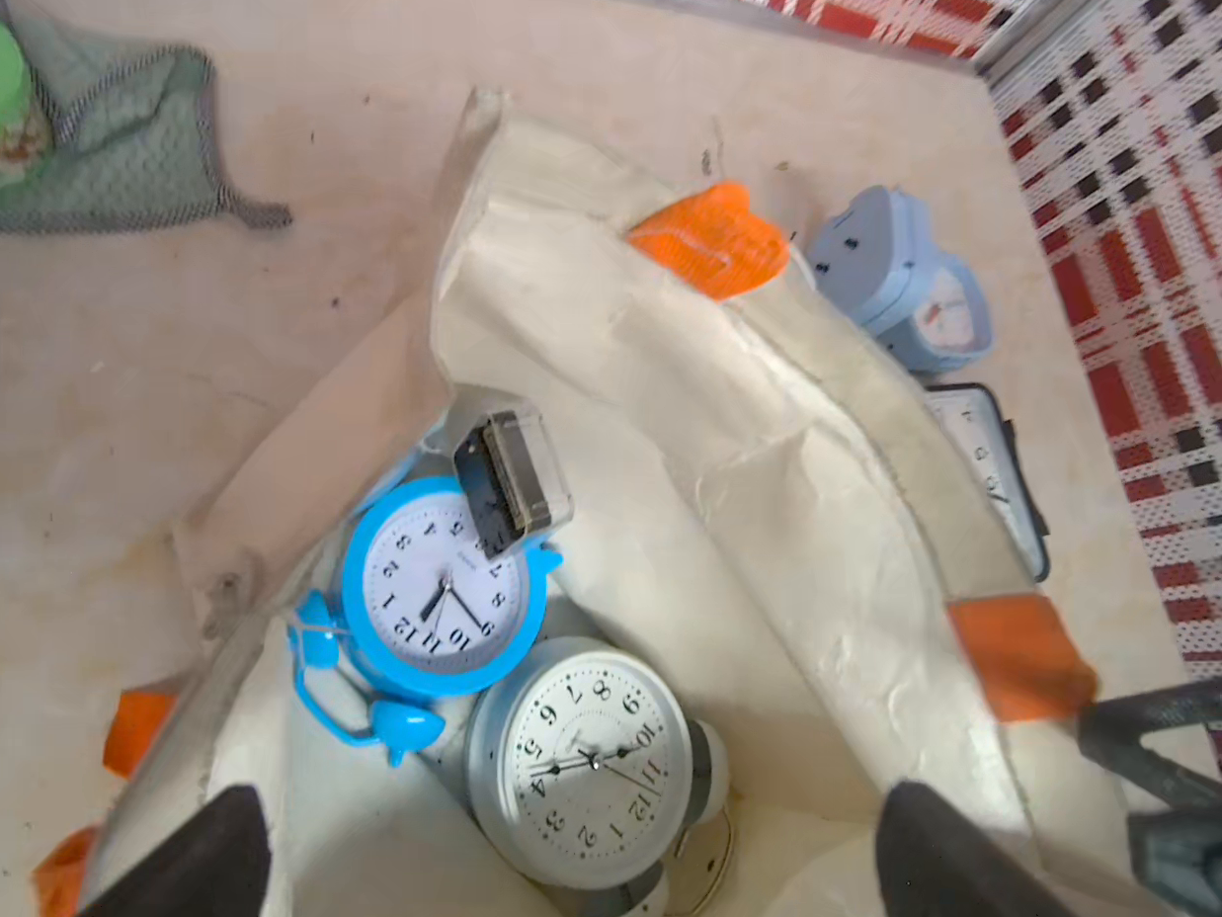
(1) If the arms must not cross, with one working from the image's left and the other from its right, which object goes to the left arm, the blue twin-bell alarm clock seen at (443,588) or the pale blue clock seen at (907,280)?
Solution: the blue twin-bell alarm clock
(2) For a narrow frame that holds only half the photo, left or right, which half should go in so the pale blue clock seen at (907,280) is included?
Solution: right
